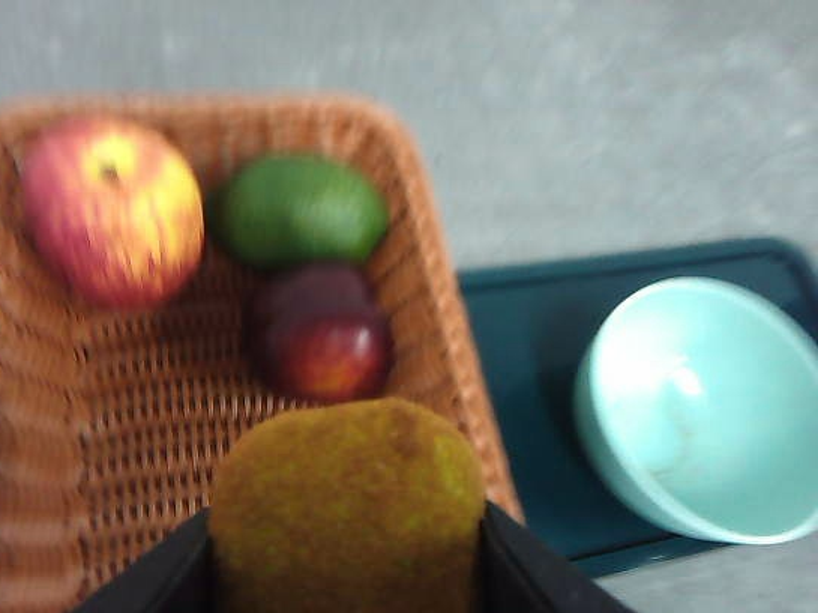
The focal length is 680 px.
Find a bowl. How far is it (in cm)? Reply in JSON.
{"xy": [695, 386], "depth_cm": 35.8}
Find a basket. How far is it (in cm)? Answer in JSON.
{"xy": [92, 419], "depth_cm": 28.7}
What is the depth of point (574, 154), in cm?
41.1
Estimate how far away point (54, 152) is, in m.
0.259
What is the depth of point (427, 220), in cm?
29.6
